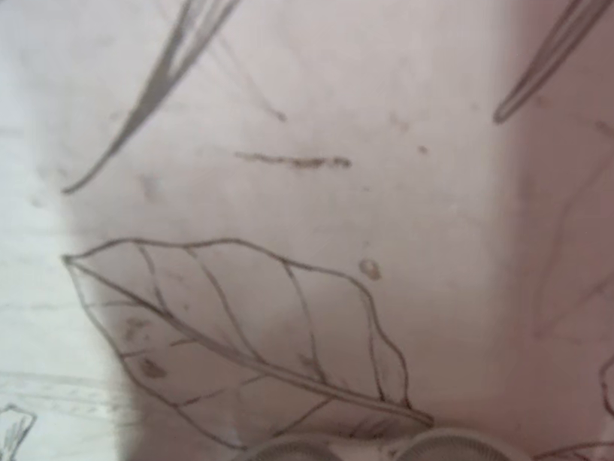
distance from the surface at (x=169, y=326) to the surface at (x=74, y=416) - 3 centimetres
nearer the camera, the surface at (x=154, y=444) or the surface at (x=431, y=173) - the surface at (x=431, y=173)
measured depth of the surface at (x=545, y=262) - 7 centimetres
